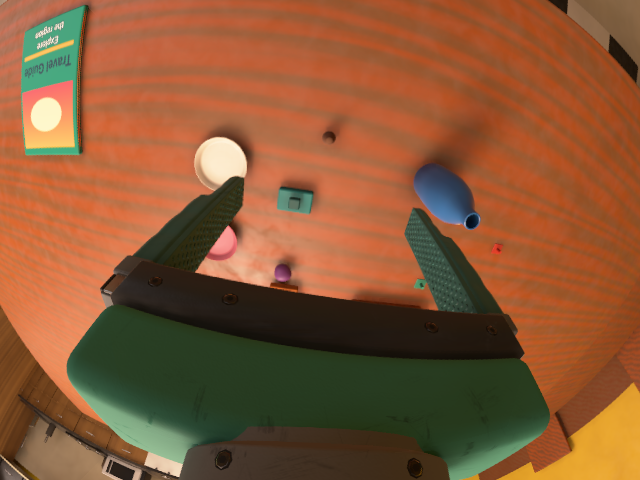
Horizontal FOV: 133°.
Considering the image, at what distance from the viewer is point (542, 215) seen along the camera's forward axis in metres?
0.50

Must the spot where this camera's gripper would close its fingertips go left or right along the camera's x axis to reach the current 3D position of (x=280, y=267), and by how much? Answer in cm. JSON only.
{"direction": "left", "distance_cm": 8.5}

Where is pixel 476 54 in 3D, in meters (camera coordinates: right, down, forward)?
(0.273, -0.323, 0.351)

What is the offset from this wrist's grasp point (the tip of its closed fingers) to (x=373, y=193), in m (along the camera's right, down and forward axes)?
(0.091, -0.058, 0.284)

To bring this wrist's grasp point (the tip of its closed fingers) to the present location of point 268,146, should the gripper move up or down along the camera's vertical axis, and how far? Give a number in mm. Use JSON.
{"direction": "up", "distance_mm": 134}

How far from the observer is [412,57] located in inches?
14.46

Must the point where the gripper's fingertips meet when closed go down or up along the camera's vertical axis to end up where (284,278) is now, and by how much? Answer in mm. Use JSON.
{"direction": "down", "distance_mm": 103}

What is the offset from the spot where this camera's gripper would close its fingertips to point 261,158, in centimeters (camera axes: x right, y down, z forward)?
(-10.8, -11.6, 25.5)

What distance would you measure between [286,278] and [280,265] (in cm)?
2.9

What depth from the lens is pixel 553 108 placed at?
0.38 meters

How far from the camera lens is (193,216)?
0.426 feet

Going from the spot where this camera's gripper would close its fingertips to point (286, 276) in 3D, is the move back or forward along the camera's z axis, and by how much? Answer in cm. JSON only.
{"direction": "forward", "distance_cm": 33.9}

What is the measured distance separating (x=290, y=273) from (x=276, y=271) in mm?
29

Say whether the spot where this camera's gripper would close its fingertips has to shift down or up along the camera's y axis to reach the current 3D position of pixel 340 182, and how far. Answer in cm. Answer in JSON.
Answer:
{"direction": "up", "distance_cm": 7.6}

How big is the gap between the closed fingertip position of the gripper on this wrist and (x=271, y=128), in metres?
0.29

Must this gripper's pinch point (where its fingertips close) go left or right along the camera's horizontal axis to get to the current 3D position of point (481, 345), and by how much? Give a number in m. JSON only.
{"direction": "right", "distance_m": 0.043}

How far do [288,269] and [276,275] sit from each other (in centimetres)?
2.7

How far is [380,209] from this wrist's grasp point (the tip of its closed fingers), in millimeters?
320

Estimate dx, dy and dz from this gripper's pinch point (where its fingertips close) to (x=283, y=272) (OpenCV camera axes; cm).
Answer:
(-7.8, 9.1, 33.9)

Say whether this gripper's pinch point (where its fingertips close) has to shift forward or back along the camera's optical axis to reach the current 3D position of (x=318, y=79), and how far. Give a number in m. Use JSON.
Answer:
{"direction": "forward", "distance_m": 0.187}
